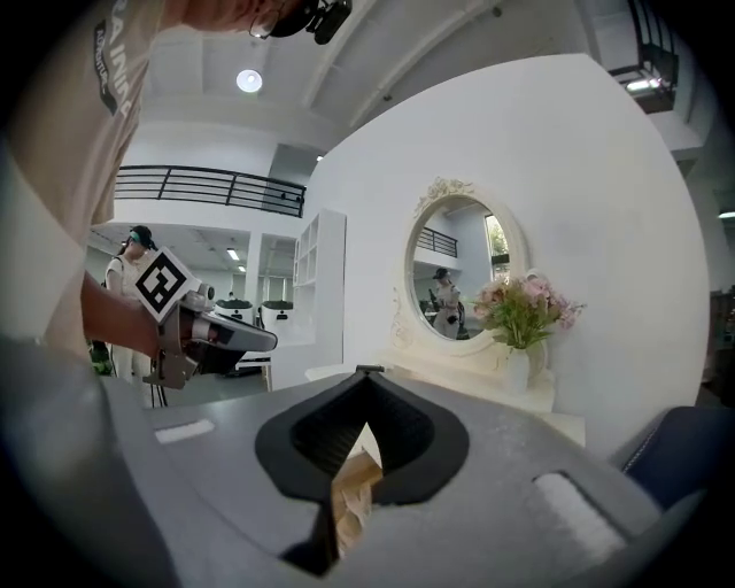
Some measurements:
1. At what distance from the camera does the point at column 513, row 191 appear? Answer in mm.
421 millimetres
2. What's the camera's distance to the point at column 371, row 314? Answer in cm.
106.5 centimetres
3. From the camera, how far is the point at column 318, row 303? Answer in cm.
130.3 centimetres
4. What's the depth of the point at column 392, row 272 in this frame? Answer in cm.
92.3 centimetres
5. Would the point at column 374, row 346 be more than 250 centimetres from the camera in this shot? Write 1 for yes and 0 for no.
0
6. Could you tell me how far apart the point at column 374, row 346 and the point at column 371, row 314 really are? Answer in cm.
19.6 centimetres
